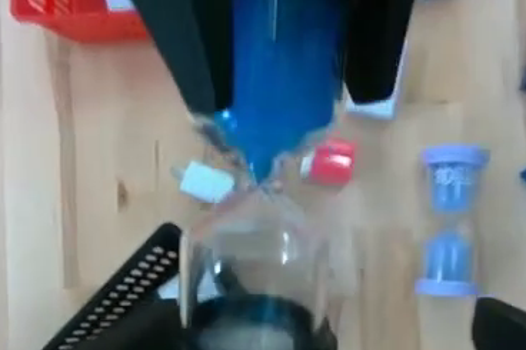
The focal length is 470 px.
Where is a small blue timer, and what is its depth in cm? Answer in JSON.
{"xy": [456, 160], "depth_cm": 29.7}
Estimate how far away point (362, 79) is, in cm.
11.1
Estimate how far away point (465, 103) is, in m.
0.339
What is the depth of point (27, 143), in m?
0.348
